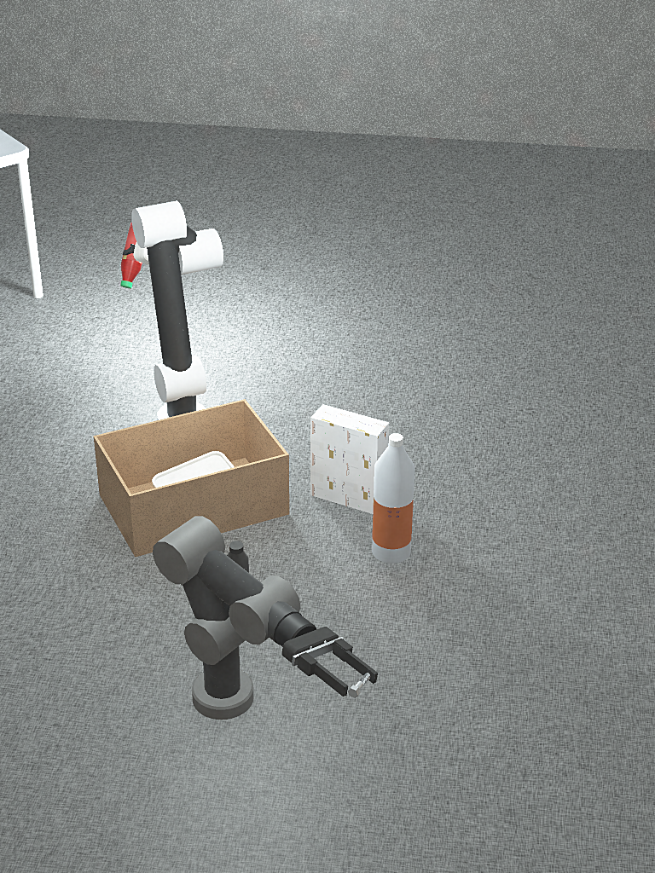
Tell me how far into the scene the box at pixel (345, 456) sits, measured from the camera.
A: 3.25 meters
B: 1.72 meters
A: 3.25 meters
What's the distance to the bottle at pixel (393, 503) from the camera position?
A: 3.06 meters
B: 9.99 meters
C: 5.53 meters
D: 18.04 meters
A: 3.06 meters
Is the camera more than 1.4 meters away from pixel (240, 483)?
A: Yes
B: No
A: Yes
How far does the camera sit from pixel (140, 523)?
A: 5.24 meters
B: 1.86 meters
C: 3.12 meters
C: 3.12 meters
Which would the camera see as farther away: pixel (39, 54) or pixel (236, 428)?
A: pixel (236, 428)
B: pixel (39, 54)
B: pixel (39, 54)
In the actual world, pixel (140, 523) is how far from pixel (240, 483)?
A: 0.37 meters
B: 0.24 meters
B: 0.24 meters
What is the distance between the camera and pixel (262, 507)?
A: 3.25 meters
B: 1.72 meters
A: 3.25 meters
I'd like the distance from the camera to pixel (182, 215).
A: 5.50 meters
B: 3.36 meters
B: 3.36 meters
